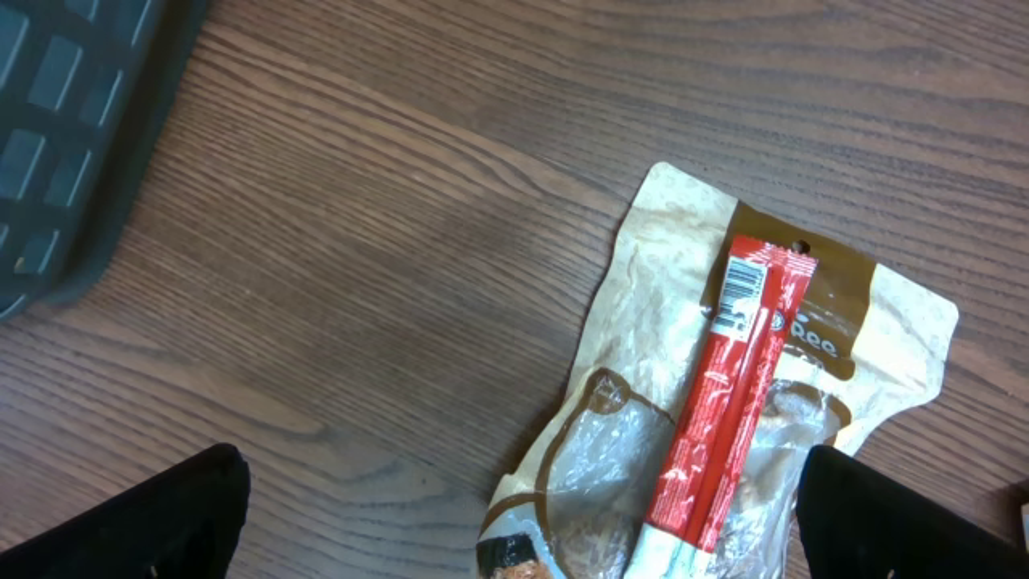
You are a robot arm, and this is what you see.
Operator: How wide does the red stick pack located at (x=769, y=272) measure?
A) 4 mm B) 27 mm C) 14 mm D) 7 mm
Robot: B) 27 mm
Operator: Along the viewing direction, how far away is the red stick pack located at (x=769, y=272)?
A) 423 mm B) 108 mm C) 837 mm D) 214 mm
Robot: D) 214 mm
